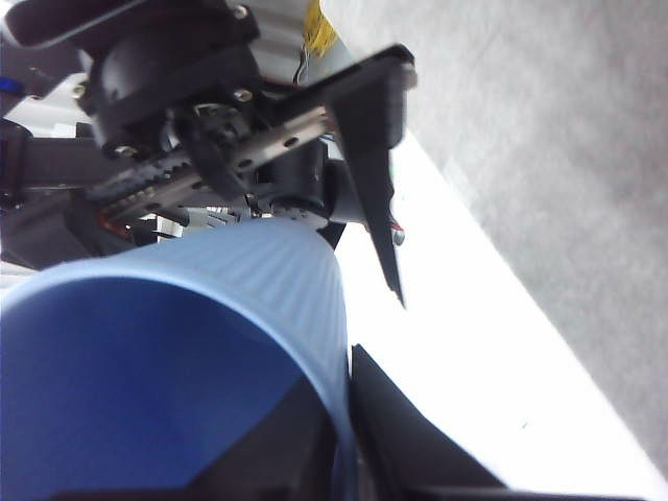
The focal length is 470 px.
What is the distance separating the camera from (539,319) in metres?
0.299

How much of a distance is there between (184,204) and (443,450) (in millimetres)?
183

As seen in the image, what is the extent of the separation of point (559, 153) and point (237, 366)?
0.766 ft

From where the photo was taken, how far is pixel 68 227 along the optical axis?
0.179 metres

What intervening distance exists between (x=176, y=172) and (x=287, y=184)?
210 millimetres

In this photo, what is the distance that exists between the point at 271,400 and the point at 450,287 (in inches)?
9.53

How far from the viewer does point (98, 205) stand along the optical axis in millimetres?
194

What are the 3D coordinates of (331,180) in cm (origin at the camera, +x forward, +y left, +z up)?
(42.7, 1.1, 6.3)

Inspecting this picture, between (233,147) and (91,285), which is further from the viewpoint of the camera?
(233,147)

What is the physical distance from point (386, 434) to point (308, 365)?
18 mm

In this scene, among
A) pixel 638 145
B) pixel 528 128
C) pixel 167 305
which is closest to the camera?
pixel 167 305

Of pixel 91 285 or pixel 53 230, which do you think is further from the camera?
pixel 53 230

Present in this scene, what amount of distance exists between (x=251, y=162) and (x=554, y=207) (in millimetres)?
199

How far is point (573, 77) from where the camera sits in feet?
0.945

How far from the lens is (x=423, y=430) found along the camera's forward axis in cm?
8.2

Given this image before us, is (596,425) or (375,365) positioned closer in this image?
(375,365)

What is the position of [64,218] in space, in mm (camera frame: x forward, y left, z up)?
(178, 105, 11)

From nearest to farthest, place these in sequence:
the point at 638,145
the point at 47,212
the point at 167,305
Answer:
the point at 167,305
the point at 47,212
the point at 638,145

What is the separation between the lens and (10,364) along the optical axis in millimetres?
106

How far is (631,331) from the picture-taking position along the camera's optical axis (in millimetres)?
244

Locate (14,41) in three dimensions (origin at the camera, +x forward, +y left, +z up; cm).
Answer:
(15.3, 10.7, 6.8)

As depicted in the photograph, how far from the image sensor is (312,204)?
40.8cm

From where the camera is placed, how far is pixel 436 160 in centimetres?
41.0
